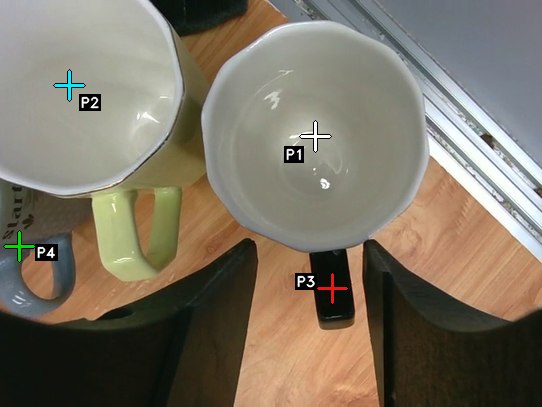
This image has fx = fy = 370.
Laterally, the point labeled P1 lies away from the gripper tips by 0.3 cm to the right.
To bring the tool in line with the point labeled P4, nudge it left.
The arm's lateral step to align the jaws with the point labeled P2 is 11.5 cm to the left.
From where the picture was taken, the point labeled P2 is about 17.1 cm away.
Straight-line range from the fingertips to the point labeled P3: 1.8 cm.
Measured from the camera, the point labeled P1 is 13.6 cm away.
